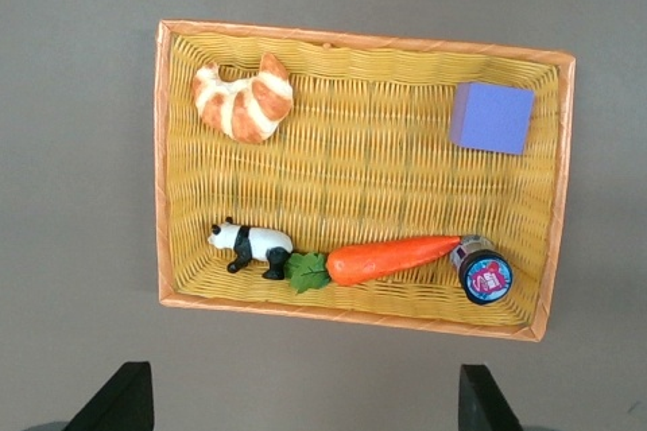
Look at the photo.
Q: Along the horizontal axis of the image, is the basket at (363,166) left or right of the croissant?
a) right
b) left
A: a
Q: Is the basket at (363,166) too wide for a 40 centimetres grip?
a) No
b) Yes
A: a
